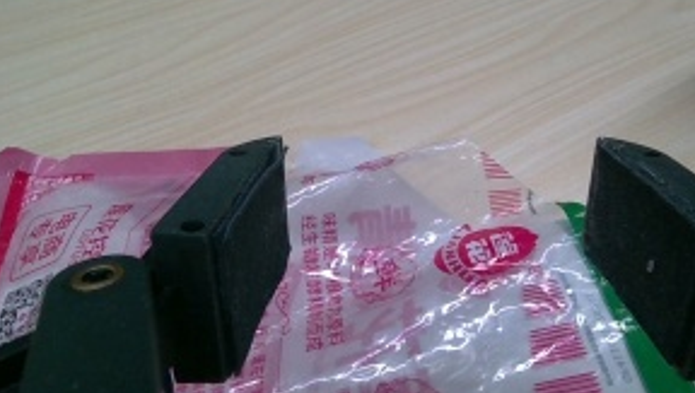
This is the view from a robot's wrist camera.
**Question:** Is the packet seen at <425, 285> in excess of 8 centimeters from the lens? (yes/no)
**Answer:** yes

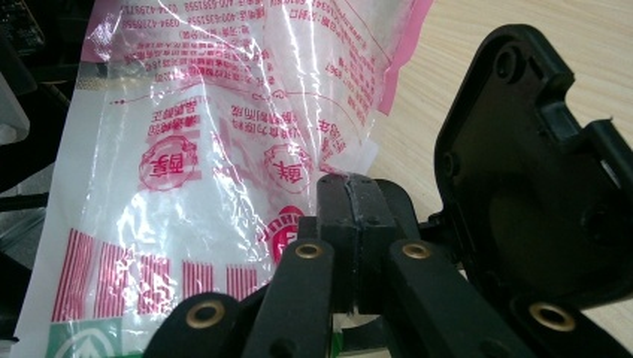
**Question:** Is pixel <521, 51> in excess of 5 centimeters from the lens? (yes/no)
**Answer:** yes

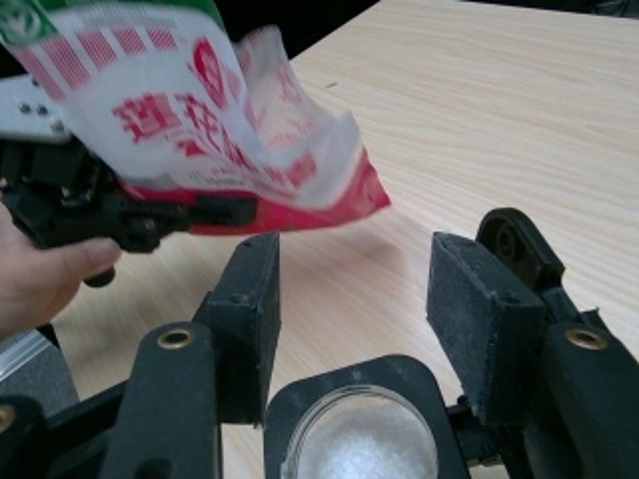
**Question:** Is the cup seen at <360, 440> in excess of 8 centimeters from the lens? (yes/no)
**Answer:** yes

